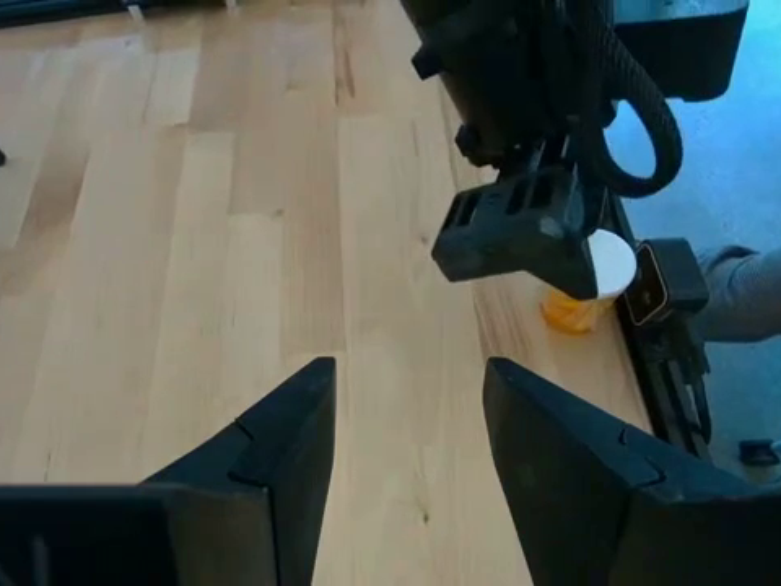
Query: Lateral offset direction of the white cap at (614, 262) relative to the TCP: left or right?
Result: right
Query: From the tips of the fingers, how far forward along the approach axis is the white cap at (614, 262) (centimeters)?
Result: 20.4 cm
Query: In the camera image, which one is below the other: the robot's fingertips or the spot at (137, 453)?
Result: the spot at (137, 453)
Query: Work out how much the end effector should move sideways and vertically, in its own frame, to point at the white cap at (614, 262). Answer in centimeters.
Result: right by 14.0 cm, down by 3.1 cm
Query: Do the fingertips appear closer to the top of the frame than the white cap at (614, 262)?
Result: no
